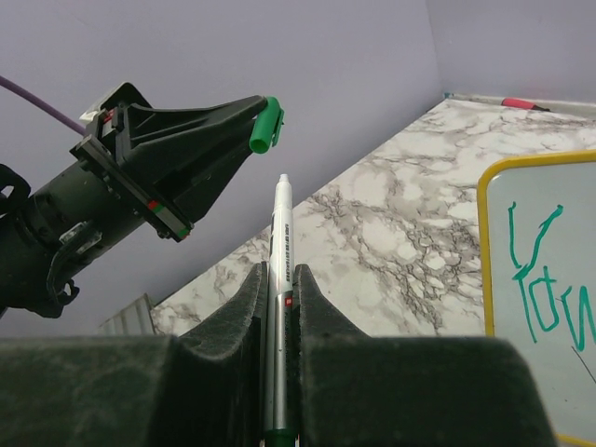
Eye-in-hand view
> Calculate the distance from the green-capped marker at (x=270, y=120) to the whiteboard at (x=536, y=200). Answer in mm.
That's roughly 162 millimetres.
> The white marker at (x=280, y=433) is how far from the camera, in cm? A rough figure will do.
The white marker at (x=280, y=433) sits about 9 centimetres away.
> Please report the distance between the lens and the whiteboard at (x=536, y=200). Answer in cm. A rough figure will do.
It's roughly 21 centimetres from the lens.
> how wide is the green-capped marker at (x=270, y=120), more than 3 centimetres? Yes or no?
No.
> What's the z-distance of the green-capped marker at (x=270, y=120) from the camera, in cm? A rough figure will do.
The camera is 20 centimetres from the green-capped marker at (x=270, y=120).
